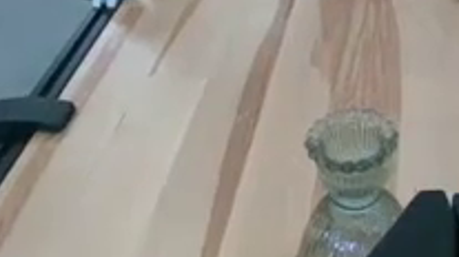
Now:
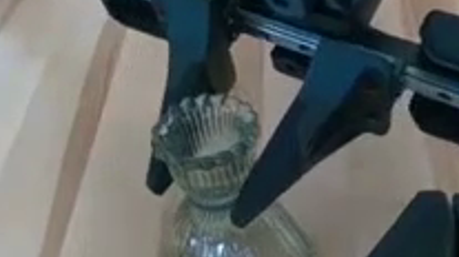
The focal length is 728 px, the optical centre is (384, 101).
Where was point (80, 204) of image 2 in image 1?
[237, 212]
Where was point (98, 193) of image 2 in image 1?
[252, 203]
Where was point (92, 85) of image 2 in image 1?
[246, 104]
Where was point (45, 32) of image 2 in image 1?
[206, 53]
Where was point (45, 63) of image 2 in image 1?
[206, 81]
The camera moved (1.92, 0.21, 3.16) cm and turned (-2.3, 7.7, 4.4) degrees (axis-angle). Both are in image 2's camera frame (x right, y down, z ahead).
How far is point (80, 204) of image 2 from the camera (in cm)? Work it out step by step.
Match in image 1: (237, 212)
Lens distortion: small
Without the rotation = (237, 212) rotated by (2.3, -7.7, -4.4) degrees = (141, 201)
Disparity in x = 141 − 80 = 61 px
Pixels from centre = 141 − 384 = -243 px
Depth = (focal length × move right − pixels from centre × move ahead) / disparity = (728 × 1.92 − (-243) × 3.16) / 61 = (1397.76 − (-767.88)) / 61 = 2165.64 / 61 = 35.5 cm
